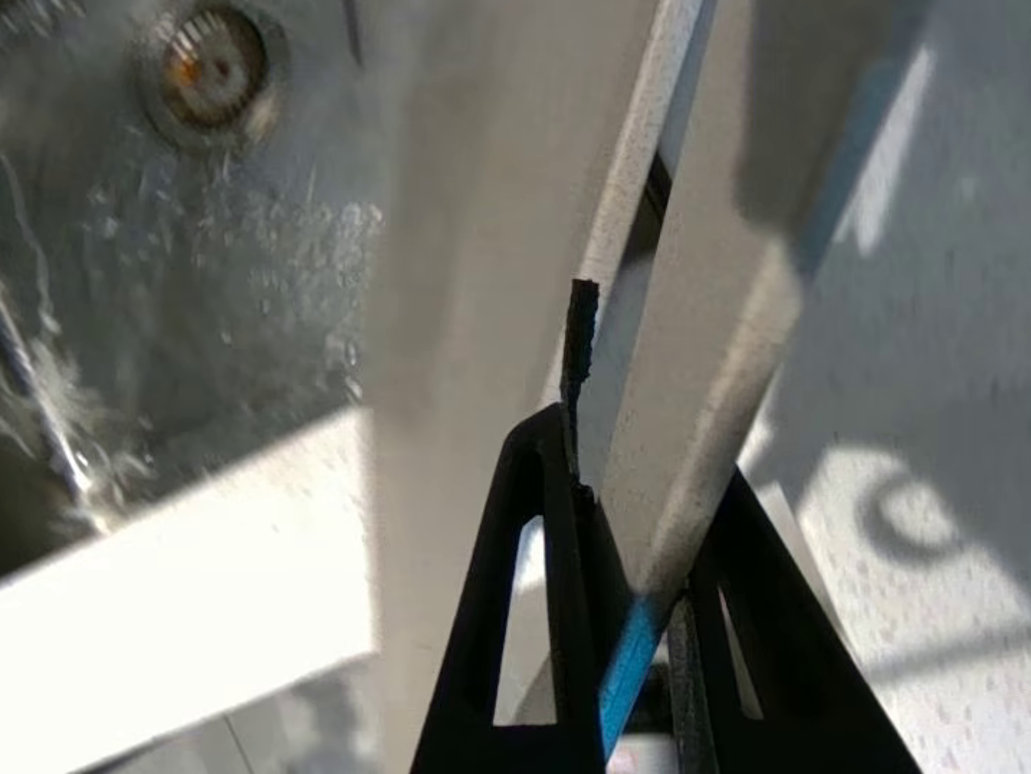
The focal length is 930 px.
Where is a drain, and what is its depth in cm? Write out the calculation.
Location: (213, 58)
Edges: (174, 141), (246, 15)
Apparent size = sqrt((246 - 174)**2 + (141 - 15)**2) = 145 px
Actual size ~ 10.7 cm
Distance = focal length * actual size / apparent size = 930 * 10.7 / 145 = 68.6 cm
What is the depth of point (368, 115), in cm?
65.9
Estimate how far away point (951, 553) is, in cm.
34.4
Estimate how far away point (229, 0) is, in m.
0.678
